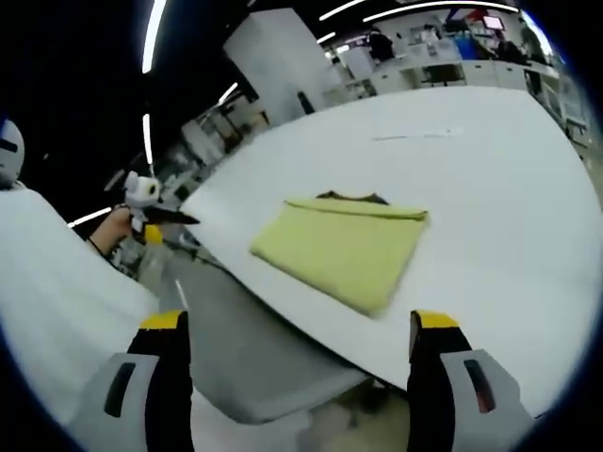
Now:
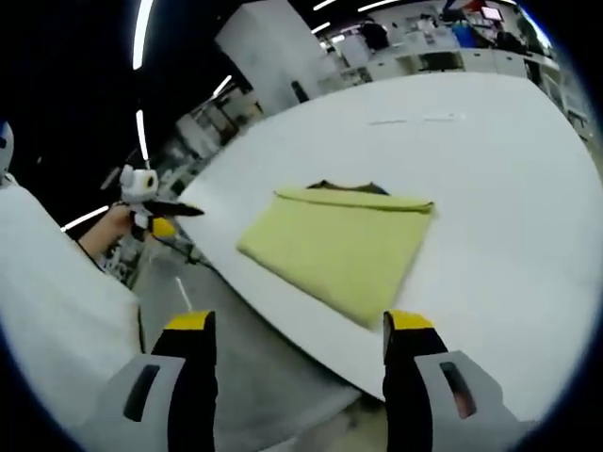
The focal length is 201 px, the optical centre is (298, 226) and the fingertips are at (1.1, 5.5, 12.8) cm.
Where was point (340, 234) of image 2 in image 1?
[346, 239]
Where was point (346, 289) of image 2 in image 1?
[351, 286]
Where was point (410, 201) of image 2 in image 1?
[406, 210]
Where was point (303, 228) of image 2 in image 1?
[313, 233]
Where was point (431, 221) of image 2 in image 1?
[425, 228]
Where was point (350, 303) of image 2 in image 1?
[355, 297]
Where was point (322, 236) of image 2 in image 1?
[330, 241]
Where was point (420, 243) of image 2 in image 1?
[414, 248]
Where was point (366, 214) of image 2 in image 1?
[368, 221]
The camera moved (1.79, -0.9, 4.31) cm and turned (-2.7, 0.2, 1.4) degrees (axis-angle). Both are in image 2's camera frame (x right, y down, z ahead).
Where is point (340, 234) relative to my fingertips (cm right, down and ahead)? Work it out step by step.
Same point in image 1: (346, 239)
Lens distortion: small
Corrected for the turn = (346, 239) rotated by (2.7, -0.2, -1.4) degrees = (345, 228)
Parallax in y = 228 - 234 = -6 px, too small to triangulate
Estimated depth ≈ 30.7 cm
Right of the camera ≈ 6.6 cm
Down from the camera ≈ 1.3 cm
Offset = (right, down, depth) - fingertips = (6.6, 1.3, 30.7) - (1.1, 5.5, 12.8) = (5.5, -4.2, 17.9) cm
Would closing now pinch that exact spot? no
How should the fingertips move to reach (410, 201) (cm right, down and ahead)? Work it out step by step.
Same point in image 1: (406, 210)
Lens distortion: too large to triangulate
Estimated depth ≈ 26.9 cm
Right of the camera ≈ 17.0 cm
Down from the camera ≈ -3.7 cm
Offset = (right, down, depth) - fingertips = (17.0, -3.7, 26.9) - (1.1, 5.5, 12.8) = (15.9, -9.2, 14.1) cm
Would closing now pinch that exact spot? no
